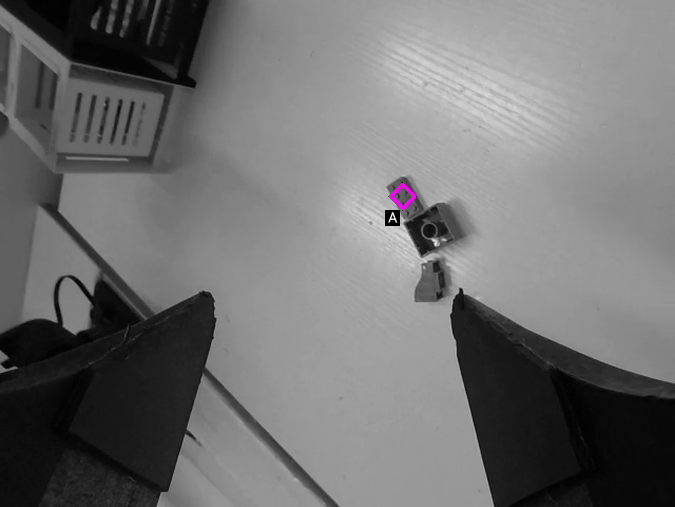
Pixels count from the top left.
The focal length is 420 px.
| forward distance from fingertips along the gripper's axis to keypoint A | 170 mm |
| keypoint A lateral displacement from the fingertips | 51 mm to the right |
